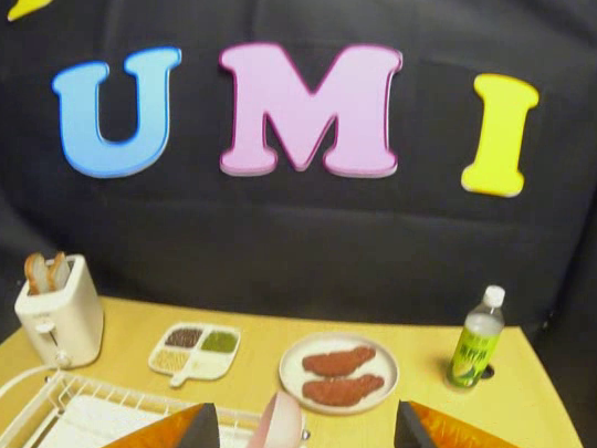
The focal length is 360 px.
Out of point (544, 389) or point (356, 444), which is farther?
point (544, 389)

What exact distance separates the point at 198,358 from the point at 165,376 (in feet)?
0.23

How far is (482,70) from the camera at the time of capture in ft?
2.03

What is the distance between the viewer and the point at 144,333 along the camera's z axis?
2.152ft

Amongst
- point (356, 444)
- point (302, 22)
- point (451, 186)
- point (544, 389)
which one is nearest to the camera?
point (356, 444)

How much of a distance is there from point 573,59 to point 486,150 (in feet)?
1.30

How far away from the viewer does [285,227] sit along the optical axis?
74.3cm

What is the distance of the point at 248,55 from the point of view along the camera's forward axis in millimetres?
628

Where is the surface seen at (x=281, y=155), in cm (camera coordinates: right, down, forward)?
(-3.4, -15.4, 69.5)

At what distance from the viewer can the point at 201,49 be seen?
628 millimetres

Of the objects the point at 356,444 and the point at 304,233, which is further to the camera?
the point at 304,233

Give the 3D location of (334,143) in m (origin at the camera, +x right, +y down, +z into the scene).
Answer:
(0.068, -0.180, 0.683)

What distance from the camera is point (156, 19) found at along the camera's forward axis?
604 millimetres

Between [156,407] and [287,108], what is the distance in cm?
63.6

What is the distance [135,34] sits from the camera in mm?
613

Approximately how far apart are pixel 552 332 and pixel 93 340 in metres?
1.16

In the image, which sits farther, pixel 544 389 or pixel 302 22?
pixel 302 22

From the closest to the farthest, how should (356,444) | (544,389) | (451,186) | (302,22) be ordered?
(356,444) → (544,389) → (302,22) → (451,186)

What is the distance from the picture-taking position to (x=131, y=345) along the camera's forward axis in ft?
2.01

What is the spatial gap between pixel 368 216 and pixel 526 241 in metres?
0.40

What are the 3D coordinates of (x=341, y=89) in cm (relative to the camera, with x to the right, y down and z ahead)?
(7.7, -29.7, 64.6)

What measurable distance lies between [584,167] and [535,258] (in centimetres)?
29.7

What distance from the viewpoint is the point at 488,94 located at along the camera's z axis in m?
0.64
